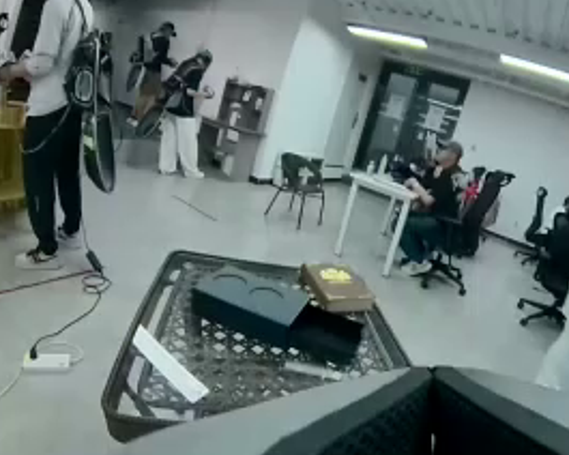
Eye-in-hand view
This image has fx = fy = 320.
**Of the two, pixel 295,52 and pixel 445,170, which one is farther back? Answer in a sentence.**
It's pixel 295,52.

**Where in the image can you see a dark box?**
252,305

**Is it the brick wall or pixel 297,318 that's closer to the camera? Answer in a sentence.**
The camera can't see the brick wall from here.

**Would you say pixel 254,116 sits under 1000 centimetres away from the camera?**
Yes

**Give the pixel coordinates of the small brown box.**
338,288

